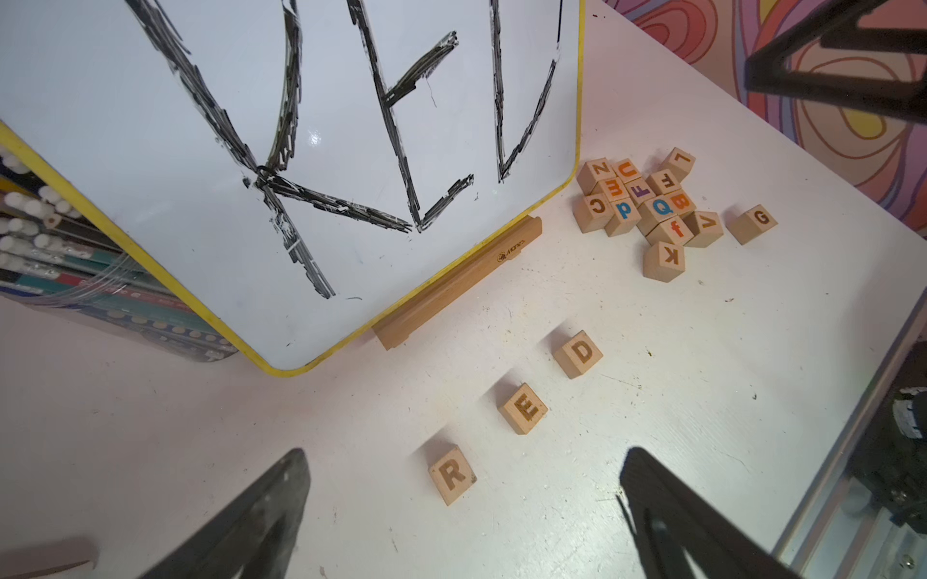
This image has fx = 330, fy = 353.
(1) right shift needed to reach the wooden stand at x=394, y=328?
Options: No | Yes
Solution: No
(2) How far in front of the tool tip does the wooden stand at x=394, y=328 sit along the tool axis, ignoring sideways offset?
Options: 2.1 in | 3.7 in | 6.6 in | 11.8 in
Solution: 6.6 in
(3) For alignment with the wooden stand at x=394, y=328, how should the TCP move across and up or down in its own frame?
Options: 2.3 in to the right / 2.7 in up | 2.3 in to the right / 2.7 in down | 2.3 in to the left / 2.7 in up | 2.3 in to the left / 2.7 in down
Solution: 2.3 in to the left / 2.7 in down
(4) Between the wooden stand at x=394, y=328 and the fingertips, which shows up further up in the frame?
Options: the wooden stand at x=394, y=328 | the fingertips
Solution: the wooden stand at x=394, y=328
